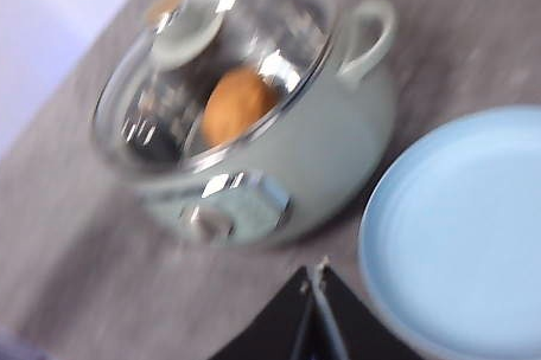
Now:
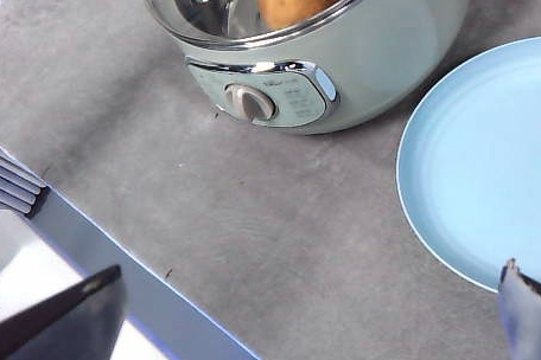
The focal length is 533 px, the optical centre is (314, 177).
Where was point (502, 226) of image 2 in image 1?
[473, 299]
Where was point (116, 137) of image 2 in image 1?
[90, 290]
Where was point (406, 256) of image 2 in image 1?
hidden
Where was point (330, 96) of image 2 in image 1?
[283, 202]
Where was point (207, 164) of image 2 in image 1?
[179, 297]
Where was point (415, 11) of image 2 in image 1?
[345, 113]
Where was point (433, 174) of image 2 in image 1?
[397, 261]
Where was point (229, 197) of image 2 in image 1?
[204, 326]
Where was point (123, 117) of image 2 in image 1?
[96, 269]
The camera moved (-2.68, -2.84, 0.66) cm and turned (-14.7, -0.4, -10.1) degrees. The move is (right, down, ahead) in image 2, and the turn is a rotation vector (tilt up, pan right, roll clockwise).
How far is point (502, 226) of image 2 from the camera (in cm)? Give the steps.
Same point in image 1: (473, 299)
Lens distortion: small
With the camera's turn undone = (473, 299) rotated by (14.7, 0.4, 10.1) degrees = (461, 186)
Parallax in x = 461 - 502 = -41 px
Pixels from centre = 461 - 314 = 147 px
Depth = (focal length · move right - pixels from centre · move ahead) / parallax = (533 · (-2.68) - 147 · 0.66) / (-41) = (-1428.44 - 97.02) / (-41) = -1525.46 / (-41) = 37.2 cm
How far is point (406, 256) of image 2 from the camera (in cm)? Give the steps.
Same point in image 1: hidden, so can't triangulate
Depth ≈ 39.4 cm
